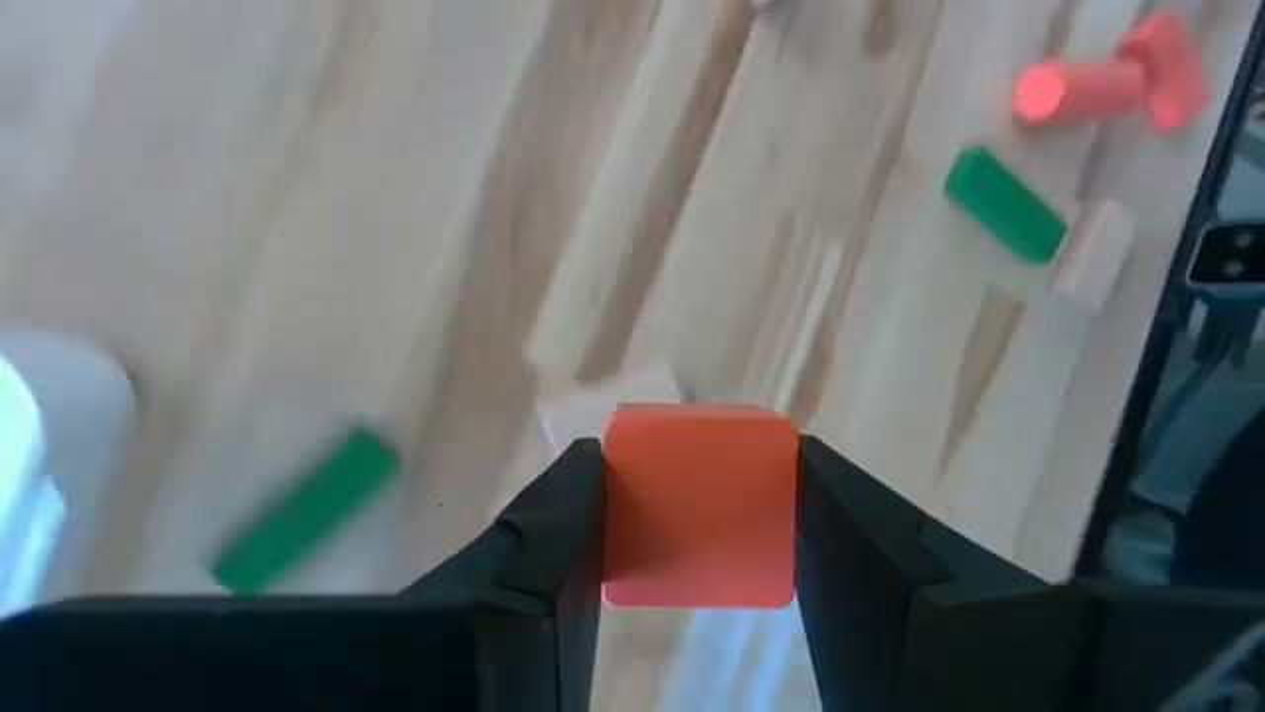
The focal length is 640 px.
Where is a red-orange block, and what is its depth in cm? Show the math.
Location: (700, 457)
Edges: (699, 607), (702, 407)
Apparent span = √((702 − 699)² + (607 − 407)²) = 200 px
Physical span ≈ 3.2 cm
Depth = focal length × physical span ÷ apparent span = 640 × 3.2 ÷ 200 = 10.2 cm
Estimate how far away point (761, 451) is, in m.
0.10
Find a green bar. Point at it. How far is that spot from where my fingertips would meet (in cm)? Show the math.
Where the fingertips would meet: at (696, 473), depth ≈ 11.0 cm
Green bar: at (358, 465), depth ≈ 24.8 cm
Forward = object depth − fingertip depth = 24.8 − 11.0 = 13.8 cm
Right of the fingertips ≈ -11.8 cm
Down from the fingertips ≈ 2.1 cm
Straight-line distance = √(forward² + right² + down²) = √(13.8² + (-11.8)² + 2.1²) = 18.3 cm
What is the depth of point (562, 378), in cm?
28.6
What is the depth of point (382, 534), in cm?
26.6
